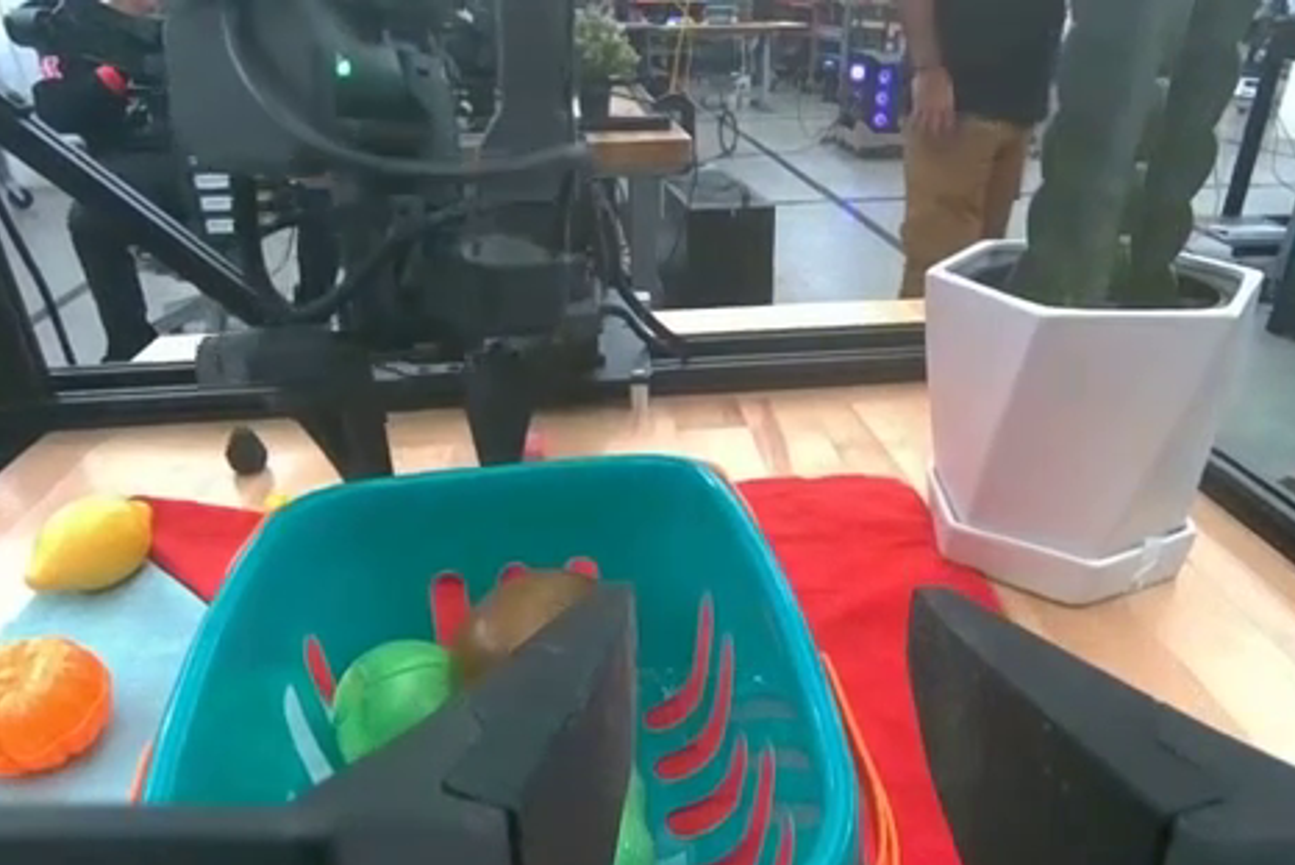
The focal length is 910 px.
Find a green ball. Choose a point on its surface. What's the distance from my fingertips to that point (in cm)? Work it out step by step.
Where the fingertips would meet: at (771, 649), depth ~ 10.9 cm
Green ball: at (393, 691), depth ~ 30.7 cm
Forward = object depth - fingertip depth = 30.7 - 10.9 = 19.8 cm
Right of the fingertips ~ -10.9 cm
Down from the fingertips ~ 4.8 cm
Distance = sqrt(forward**2 + right**2 + down**2) = sqrt(19.8**2 + (-10.9)**2 + 4.8**2) = 23.1 cm
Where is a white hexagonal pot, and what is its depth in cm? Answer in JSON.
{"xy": [1079, 393], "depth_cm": 37.4}
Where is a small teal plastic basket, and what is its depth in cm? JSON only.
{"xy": [348, 568], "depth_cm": 33.7}
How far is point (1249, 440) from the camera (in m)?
2.606
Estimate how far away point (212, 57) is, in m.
0.294
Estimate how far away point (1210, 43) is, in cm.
34.7
